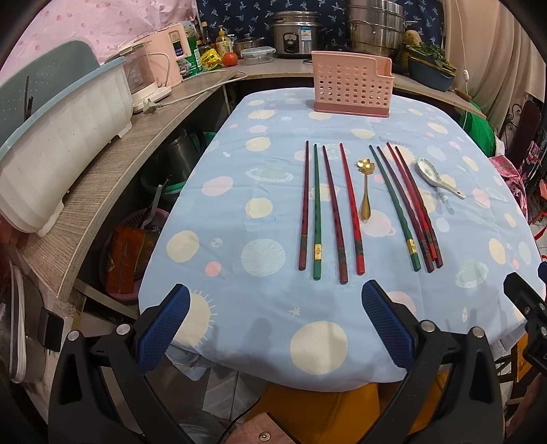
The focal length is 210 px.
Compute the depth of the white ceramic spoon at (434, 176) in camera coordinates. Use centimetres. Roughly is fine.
About 27 centimeters
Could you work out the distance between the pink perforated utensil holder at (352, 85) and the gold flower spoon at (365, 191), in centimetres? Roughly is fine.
About 27 centimeters
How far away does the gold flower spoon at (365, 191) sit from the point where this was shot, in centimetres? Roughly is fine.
About 27 centimeters
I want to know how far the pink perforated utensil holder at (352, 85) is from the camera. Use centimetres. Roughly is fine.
About 36 centimeters
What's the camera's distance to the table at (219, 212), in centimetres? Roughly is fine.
About 27 centimeters
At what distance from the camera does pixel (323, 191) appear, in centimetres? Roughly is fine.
About 28 centimeters
